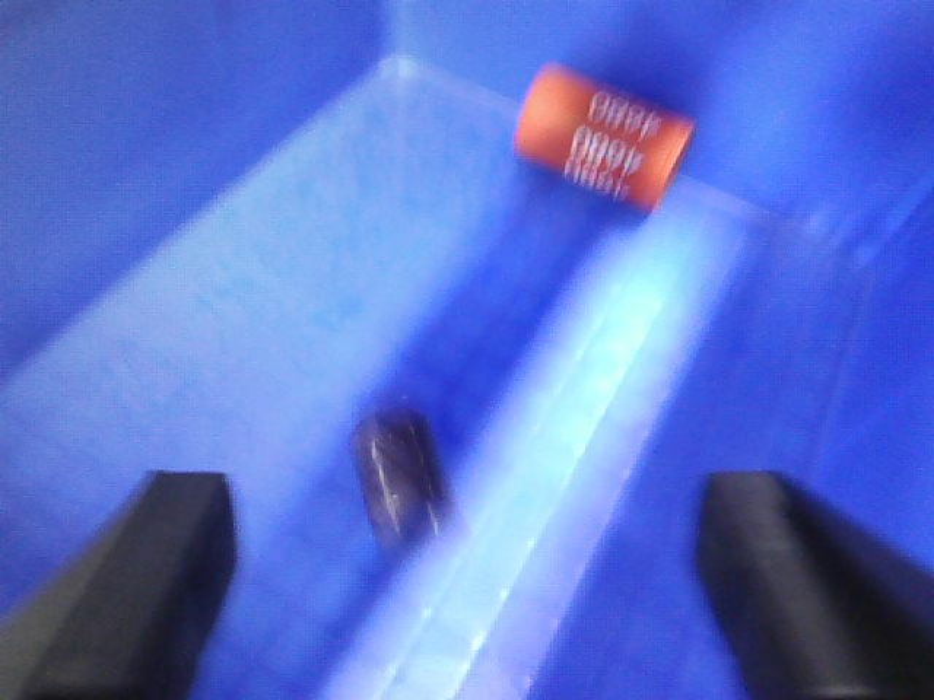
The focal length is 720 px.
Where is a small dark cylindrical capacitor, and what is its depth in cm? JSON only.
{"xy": [397, 476], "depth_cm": 29.0}
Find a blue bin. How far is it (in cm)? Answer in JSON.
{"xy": [221, 292], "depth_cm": 34.5}
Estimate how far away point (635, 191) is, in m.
0.38
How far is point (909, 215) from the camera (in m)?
0.36
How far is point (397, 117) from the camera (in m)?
0.43
